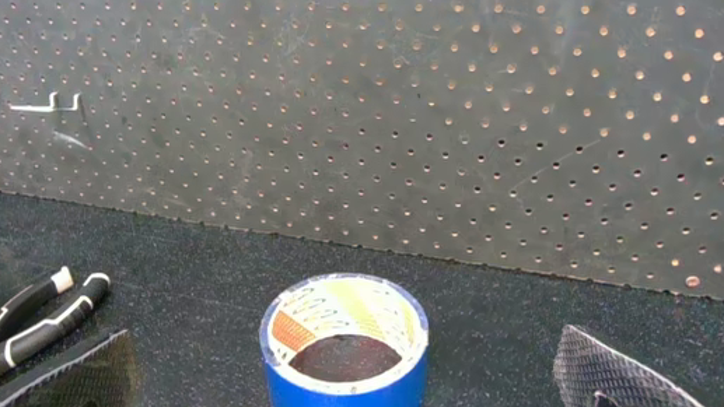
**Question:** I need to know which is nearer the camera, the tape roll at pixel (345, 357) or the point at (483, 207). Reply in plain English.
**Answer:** Looks like the tape roll at pixel (345, 357).

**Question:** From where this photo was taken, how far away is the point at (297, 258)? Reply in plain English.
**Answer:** That's 0.392 m.

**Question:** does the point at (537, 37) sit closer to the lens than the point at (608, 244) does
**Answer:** yes

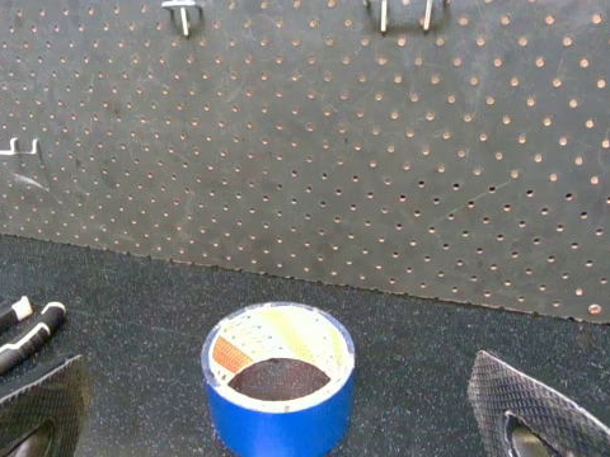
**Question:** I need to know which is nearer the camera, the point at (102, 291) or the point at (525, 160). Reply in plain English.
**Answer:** Looks like the point at (525, 160).

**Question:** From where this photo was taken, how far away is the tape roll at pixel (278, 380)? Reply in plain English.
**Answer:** That's 0.297 m.

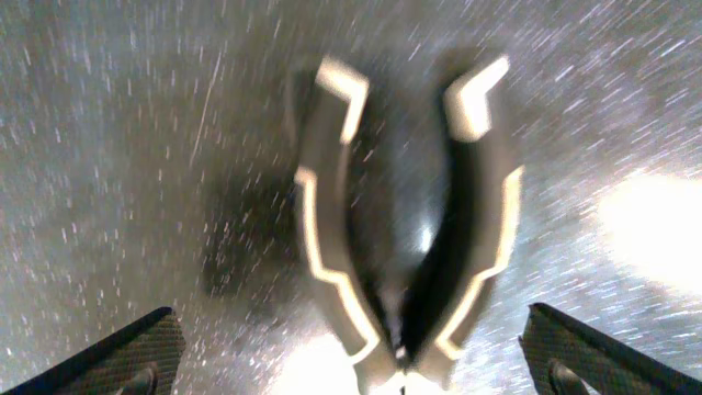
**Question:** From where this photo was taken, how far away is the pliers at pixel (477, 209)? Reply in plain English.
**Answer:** That's 0.093 m.

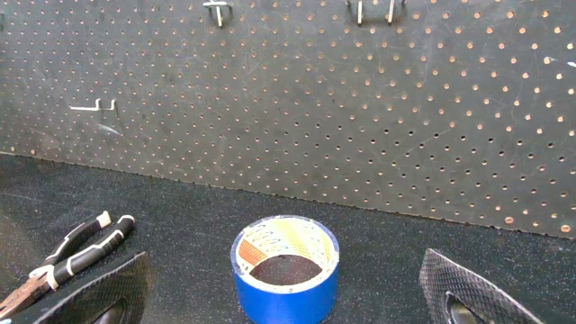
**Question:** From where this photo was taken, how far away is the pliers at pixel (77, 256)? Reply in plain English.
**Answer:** That's 0.300 m.

